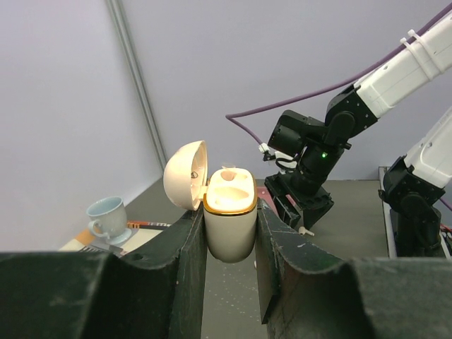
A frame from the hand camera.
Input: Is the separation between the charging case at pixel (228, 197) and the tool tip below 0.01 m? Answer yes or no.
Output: no
